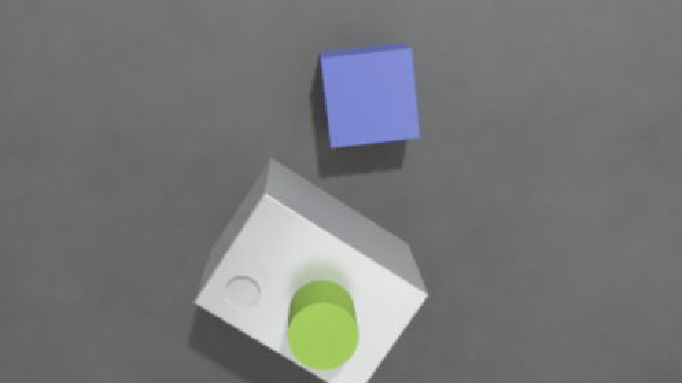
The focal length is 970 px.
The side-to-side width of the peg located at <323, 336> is 0.021 meters.
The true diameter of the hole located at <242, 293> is 0.011 meters.
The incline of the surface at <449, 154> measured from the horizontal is 0 degrees.
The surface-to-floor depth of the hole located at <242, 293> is 0.004 meters.
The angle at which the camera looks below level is 78 degrees.
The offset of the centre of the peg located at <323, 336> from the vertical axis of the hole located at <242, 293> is 0.026 meters.
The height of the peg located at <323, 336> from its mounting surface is 0.022 meters.
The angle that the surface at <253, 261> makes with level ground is 0 degrees.
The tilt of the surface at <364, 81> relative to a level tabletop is 0 degrees.
